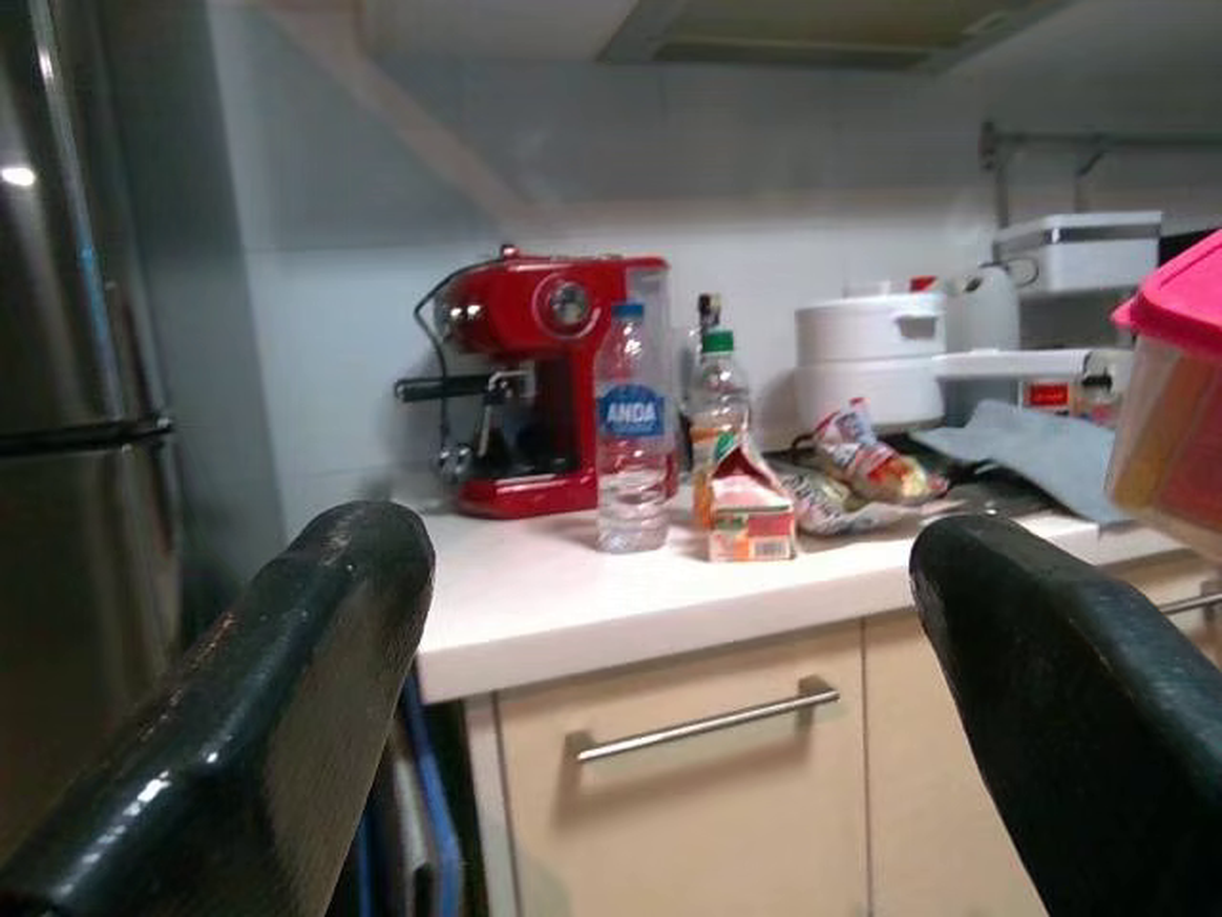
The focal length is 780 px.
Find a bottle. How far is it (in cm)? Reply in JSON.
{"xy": [631, 455], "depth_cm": 65.2}
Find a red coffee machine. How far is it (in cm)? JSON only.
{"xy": [543, 384], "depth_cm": 91.4}
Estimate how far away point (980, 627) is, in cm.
8.6
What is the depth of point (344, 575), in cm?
7.7
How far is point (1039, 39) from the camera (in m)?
1.075
